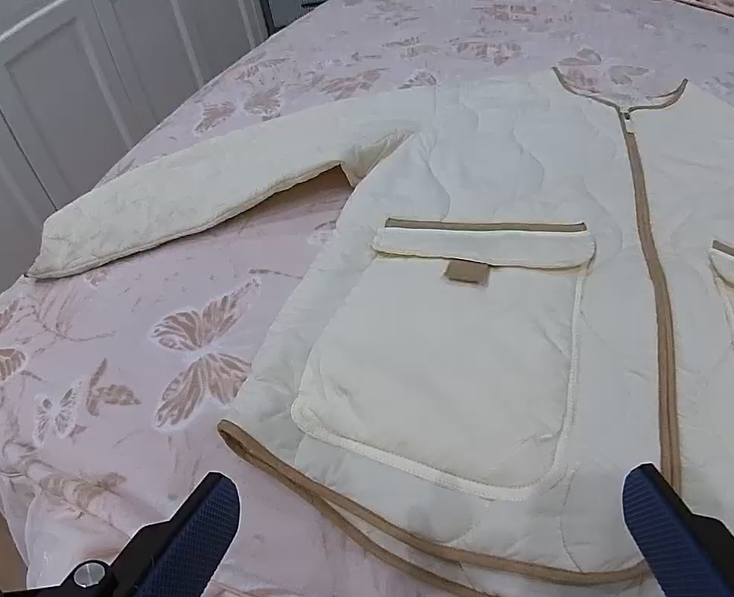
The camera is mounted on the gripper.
Operator: Is the quilted cream jacket near (505,295) or the pink butterfly-print bedspread near (66,388) the nearer one? Use a full sentence.
Robot: Of the quilted cream jacket near (505,295) and the pink butterfly-print bedspread near (66,388), the lower depth value goes to the quilted cream jacket.
Operator: depth of the tan zipper near (665,330)
Use millimeters. Use a full sentence.
Robot: From where the picture was taken, the tan zipper near (665,330) is about 250mm away.
Operator: What distance separates the point at (164,107) from the camera, in millimeters? Use a full sentence.
Robot: Measured from the camera, the point at (164,107) is 1368mm away.
